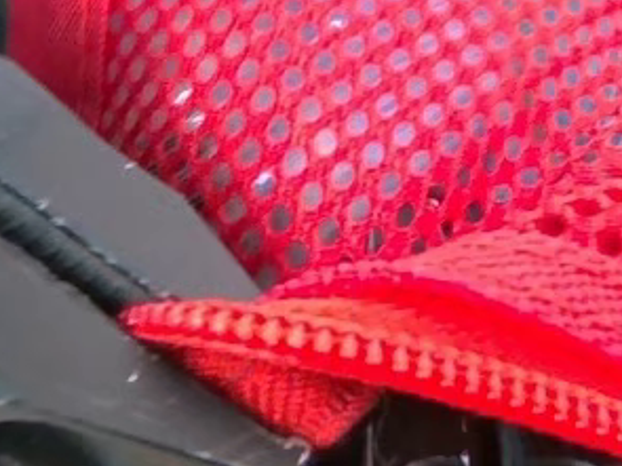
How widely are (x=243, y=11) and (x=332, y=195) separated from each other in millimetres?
30

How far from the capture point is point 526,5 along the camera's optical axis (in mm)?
111

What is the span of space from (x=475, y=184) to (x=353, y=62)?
22mm

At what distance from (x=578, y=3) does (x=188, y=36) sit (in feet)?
0.18

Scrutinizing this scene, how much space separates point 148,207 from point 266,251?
0.074 ft

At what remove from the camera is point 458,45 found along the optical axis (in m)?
0.10

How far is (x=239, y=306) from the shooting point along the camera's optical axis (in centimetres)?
6.3

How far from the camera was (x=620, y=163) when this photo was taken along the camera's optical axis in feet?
0.33

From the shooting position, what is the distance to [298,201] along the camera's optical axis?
0.317 feet

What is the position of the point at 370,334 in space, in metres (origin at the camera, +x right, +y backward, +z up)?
(0.004, -0.062, -0.007)

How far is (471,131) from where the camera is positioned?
99 millimetres

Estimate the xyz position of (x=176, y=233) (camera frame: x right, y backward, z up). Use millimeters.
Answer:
(-12, -75, 0)

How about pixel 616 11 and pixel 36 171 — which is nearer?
pixel 36 171

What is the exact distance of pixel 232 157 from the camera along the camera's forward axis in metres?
0.10

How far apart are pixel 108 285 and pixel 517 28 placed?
0.07 metres

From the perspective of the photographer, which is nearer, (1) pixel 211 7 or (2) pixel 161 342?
(2) pixel 161 342

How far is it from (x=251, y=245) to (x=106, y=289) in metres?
0.03

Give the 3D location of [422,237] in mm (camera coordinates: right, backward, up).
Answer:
(13, -94, 0)

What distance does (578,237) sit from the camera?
0.247 feet

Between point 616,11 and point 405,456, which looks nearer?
point 405,456

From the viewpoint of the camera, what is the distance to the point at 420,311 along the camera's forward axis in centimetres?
6.5
